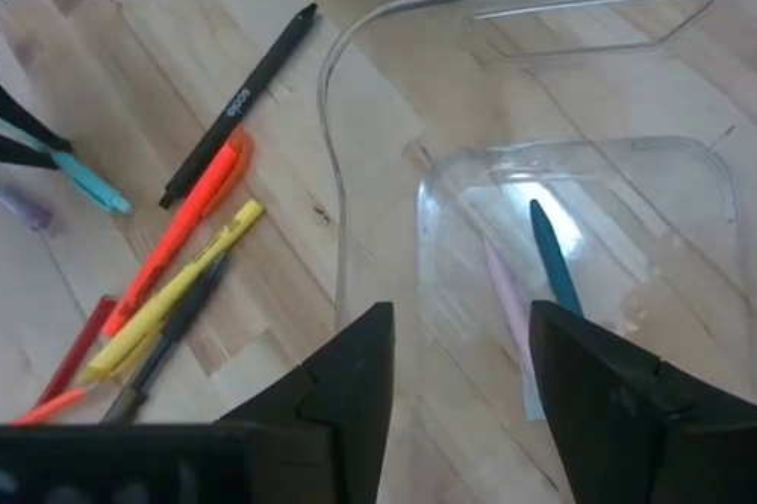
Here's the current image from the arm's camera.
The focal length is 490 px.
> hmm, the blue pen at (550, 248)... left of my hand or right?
right
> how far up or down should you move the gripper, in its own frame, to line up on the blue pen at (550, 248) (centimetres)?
3.2 down
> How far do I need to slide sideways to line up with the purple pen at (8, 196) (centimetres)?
26.8 to the left
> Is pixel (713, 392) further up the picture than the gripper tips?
no
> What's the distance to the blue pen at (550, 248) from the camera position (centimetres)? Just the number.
23.3
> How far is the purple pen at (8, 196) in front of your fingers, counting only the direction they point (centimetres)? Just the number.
20.0
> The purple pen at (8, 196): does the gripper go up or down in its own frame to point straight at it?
down
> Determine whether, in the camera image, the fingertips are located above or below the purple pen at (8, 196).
below
